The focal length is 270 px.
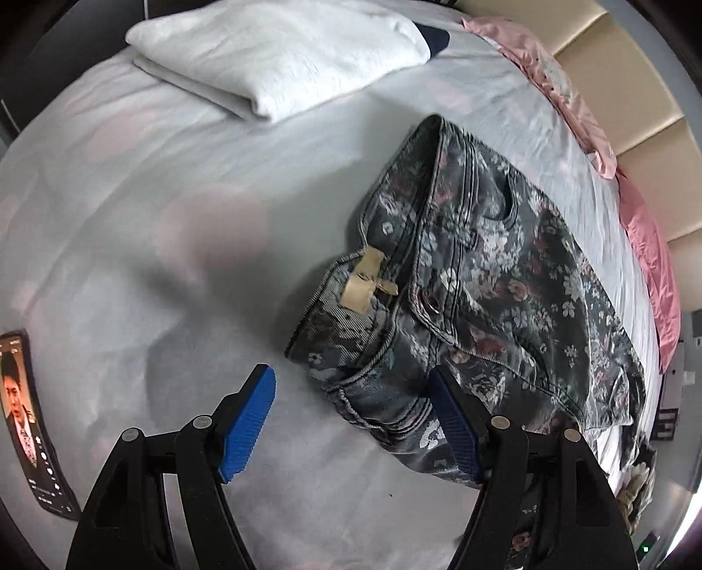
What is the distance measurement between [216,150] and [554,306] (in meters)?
0.30

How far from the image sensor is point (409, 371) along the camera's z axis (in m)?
0.12

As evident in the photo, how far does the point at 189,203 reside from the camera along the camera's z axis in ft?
0.48

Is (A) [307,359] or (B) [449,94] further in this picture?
(B) [449,94]

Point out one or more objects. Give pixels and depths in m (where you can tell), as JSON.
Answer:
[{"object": "folded white garment", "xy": [281, 57]}, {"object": "white bed sheet", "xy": [175, 263], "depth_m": 0.139}, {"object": "phone", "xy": [26, 416]}]

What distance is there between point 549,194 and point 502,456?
0.39m

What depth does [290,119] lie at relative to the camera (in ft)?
0.59

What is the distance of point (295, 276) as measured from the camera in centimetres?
16.0

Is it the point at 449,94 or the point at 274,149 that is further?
the point at 449,94

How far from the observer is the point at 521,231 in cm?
20.2

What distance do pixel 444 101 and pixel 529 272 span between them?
0.755ft

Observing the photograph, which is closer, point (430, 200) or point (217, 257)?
point (217, 257)

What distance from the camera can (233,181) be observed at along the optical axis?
6.25 inches

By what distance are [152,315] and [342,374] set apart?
0.12 metres

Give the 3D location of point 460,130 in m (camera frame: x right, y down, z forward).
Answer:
(0.101, -0.153, 0.198)

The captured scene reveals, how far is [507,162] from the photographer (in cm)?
21.7

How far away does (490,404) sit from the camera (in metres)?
0.13

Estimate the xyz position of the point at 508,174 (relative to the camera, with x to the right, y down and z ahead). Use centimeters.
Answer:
(15.8, -12.2, 21.6)
